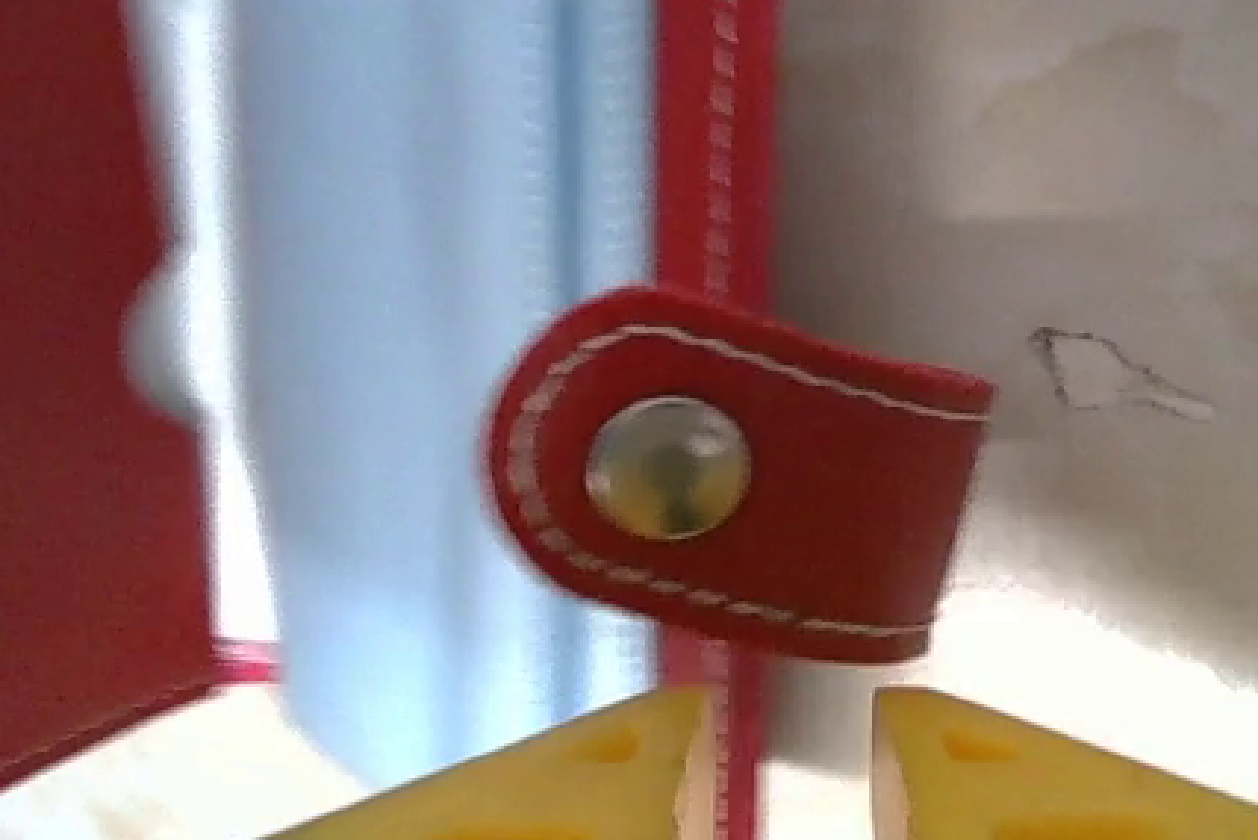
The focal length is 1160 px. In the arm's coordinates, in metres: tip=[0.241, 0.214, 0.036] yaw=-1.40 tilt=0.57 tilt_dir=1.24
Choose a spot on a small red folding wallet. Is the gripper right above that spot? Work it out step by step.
Small red folding wallet: pixel (25, 499)
Going straight down, the gripper lands at: (934, 603)
Error right in the image ≈ -0.091 m
Error up in the image ≈ 0.008 m
Image right, in the arm's axes = (cos(yaw), sin(yaw)) = (cos(-1.40), sin(-1.40)) = (0.170, -0.985)
Image up, in the arm's axes = (-sin(yaw), cos(yaw)) = (0.985, 0.170)
Move = error right · image right + error up · image up = -0.091 · (0.170, -0.985) + 0.008 · (0.985, 0.170) = (-0.008, 0.091) m
New position = tip + move = (0.241, 0.214) + (-0.008, 0.091) = (0.233, 0.305) m
Distance to move = √((-0.008)² + 0.091²) = 0.091 m
Lined up (within 0.02 m)? 0.091 ≥ 0.02, so no
